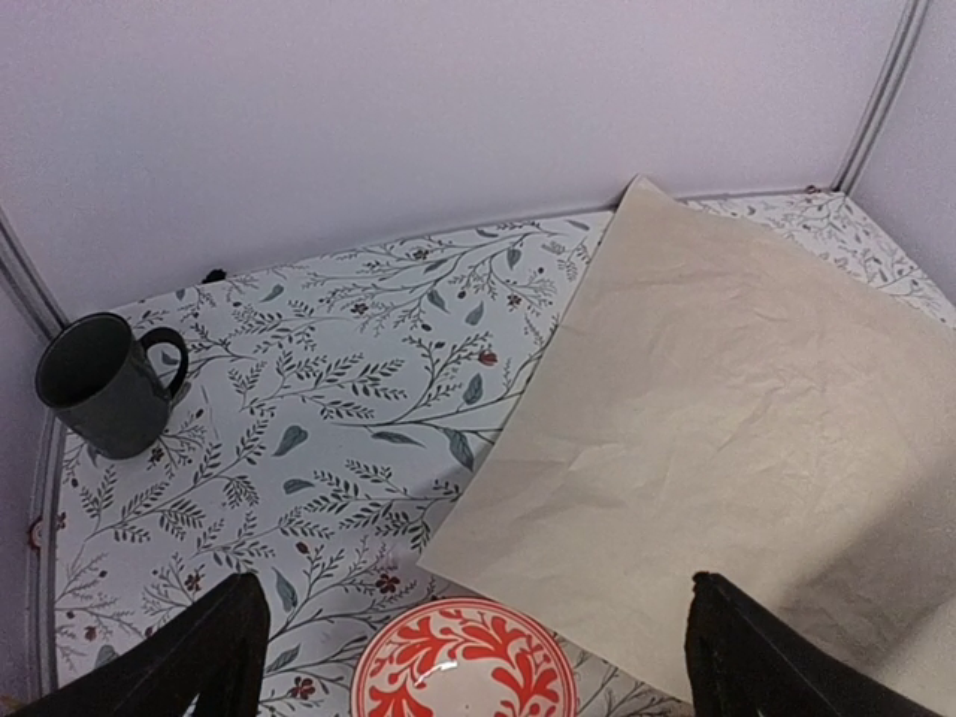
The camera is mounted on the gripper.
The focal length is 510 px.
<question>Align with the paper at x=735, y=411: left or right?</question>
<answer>Easy: right.</answer>
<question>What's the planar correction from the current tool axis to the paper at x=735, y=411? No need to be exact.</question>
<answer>You'd move 22 centimeters right and 13 centimeters down.</answer>
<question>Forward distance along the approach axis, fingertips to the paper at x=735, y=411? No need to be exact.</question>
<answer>28 centimeters forward.</answer>
